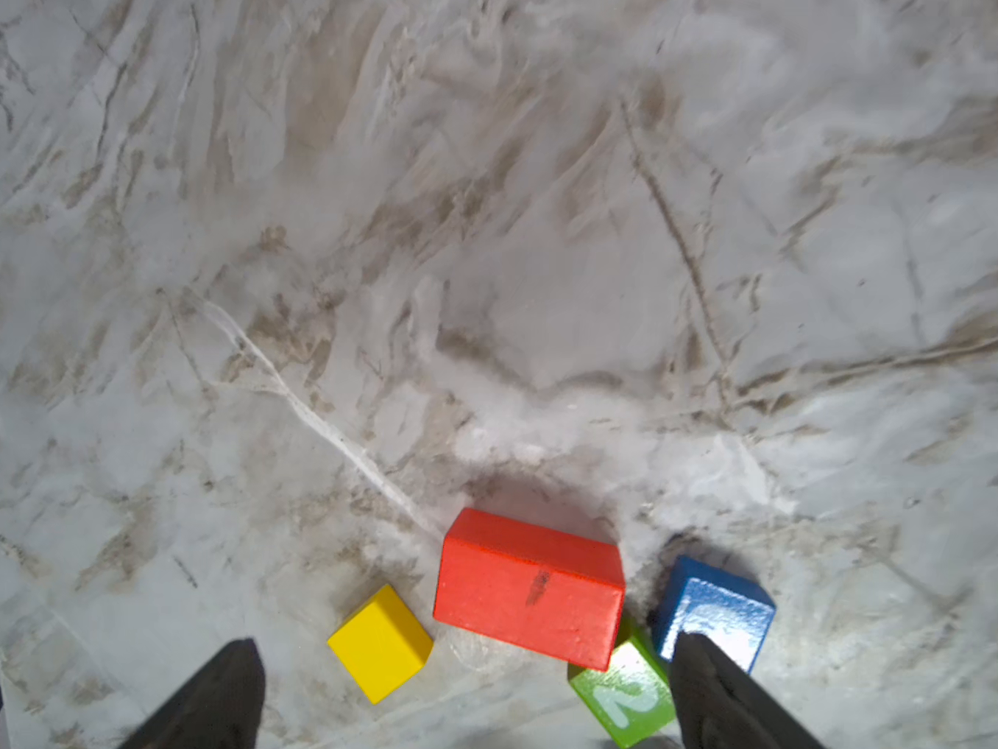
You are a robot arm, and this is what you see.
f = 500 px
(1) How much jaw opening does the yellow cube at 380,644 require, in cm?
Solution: 3.3 centimetres
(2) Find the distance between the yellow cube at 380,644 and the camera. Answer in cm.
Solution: 19.5 centimetres
